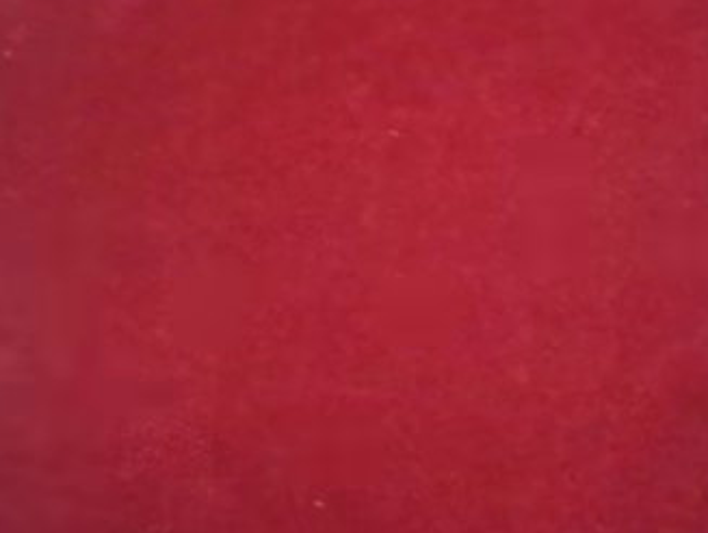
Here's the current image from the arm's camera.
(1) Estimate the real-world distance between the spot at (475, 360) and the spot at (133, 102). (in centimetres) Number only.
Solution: 15.2
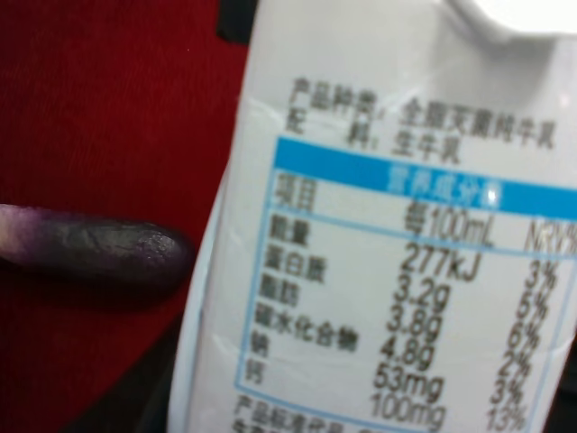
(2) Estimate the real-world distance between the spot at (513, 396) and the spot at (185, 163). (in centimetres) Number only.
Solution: 33.6
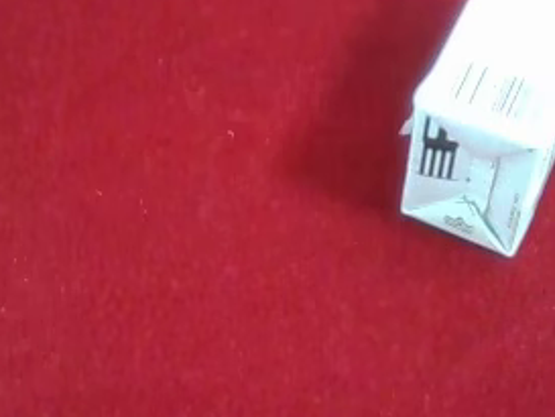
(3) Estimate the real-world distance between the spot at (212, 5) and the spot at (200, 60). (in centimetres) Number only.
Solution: 2.8
